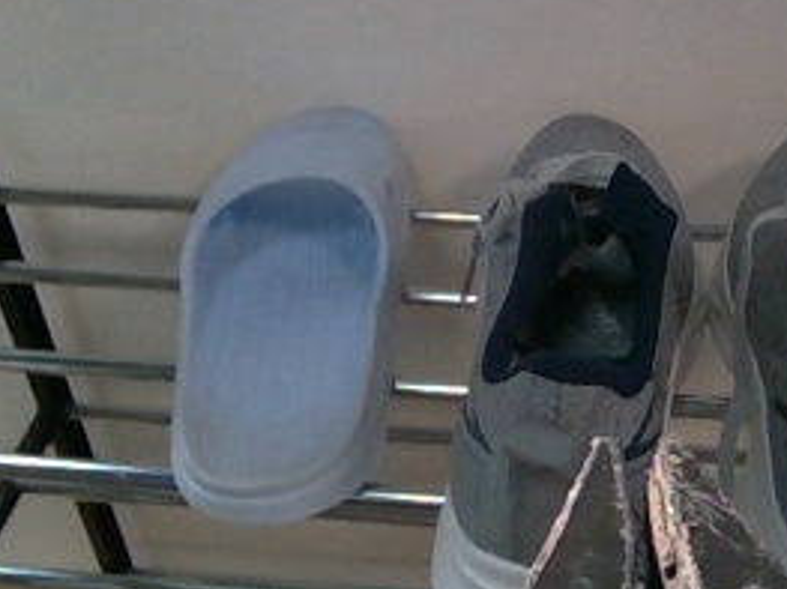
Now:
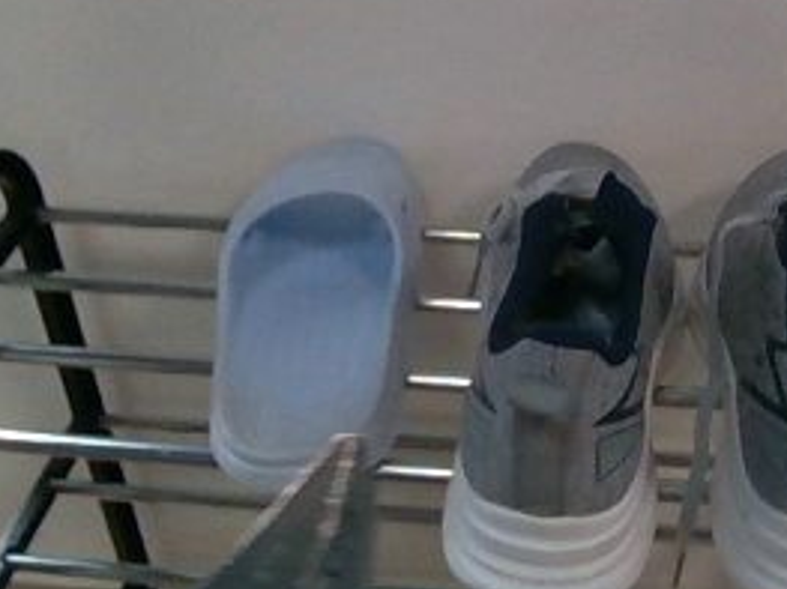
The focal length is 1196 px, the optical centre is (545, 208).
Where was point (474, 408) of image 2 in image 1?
[466, 443]
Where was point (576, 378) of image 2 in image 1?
[583, 419]
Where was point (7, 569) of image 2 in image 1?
out of view
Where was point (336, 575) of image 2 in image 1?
on the gripper
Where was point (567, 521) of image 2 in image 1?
hidden
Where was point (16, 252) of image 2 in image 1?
out of view
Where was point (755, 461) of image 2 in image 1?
out of view
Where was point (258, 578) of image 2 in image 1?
on the gripper
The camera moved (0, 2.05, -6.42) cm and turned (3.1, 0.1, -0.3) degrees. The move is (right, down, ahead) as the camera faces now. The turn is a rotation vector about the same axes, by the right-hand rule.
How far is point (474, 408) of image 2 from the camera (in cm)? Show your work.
In image 1: (466, 443)
Lens distortion: small
Corrected for the turn = (466, 443) rotated by (-3.1, -0.1, 0.3) degrees = (462, 511)
Parallax in y = 511 - 408 = 103 px
Pixels from centre = 511 - 208 = 303 px
Depth = (focal length * move down - pixels from centre * move ahead) / parallax = (1196 * 2.05 - 303 * (-6.42)) / 103 = (2451.8 - (-1945.26)) / 103 = 4397.06 / 103 = 42.7 cm
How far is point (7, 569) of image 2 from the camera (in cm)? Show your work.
In image 1: out of view, so can't triangulate
Depth by eye: about 67.8 cm
